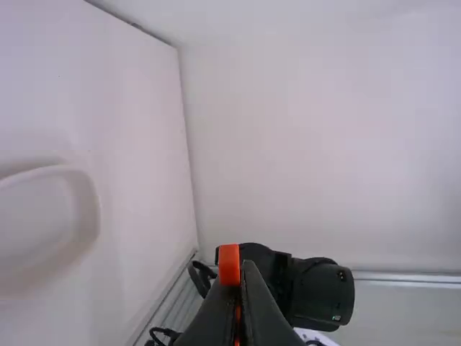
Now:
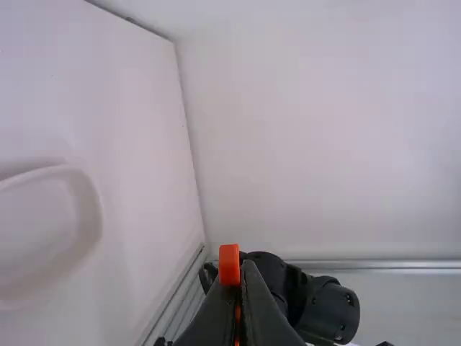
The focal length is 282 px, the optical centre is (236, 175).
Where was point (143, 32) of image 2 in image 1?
[147, 37]
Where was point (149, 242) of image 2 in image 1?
[144, 243]
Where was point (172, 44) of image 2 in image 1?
[175, 50]
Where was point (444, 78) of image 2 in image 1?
[437, 94]
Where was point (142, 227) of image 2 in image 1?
[137, 228]
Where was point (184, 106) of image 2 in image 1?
[184, 110]
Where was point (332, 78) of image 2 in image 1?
[329, 90]
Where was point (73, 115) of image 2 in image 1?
[76, 116]
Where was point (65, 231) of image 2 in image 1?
[62, 230]
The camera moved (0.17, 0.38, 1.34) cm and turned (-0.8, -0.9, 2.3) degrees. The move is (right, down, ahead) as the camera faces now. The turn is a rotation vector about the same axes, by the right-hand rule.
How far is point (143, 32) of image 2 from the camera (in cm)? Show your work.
In image 1: (147, 37)
Lens distortion: small
Without the rotation = (147, 37) rotated by (0.8, 0.9, -2.3) degrees = (146, 36)
Parallax in y = 36 - 32 = 4 px, too small to triangulate
Depth ≈ 70.9 cm
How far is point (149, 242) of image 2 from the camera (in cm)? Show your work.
In image 1: (144, 243)
Lens distortion: small
Without the rotation = (144, 243) rotated by (0.8, 0.9, -2.3) degrees = (152, 242)
Parallax in x = 152 - 149 = 3 px, too small to triangulate
Depth ≈ 65.9 cm
